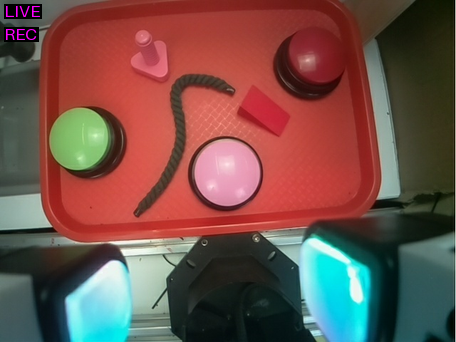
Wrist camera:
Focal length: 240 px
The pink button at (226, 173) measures 8.0 cm across.
